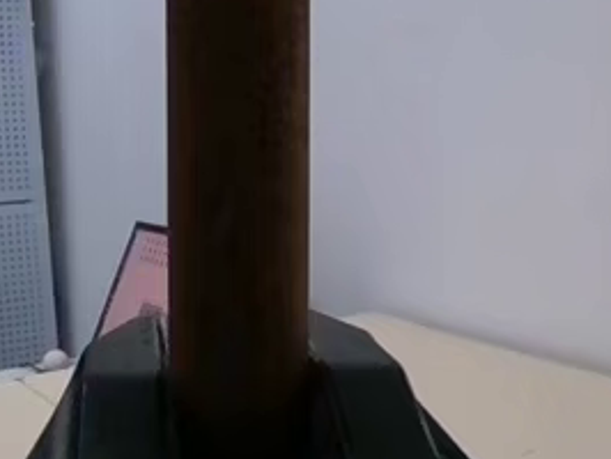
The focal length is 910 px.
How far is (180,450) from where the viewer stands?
6.9cm

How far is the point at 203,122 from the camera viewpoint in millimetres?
69

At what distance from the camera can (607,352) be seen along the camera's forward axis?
2.667 feet

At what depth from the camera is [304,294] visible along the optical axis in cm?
7.5

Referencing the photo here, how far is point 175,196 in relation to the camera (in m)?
0.07

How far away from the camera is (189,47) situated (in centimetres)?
6.9

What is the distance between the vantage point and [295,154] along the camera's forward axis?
7.1 cm

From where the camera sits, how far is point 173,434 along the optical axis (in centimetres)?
7.0

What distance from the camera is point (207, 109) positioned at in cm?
6.9
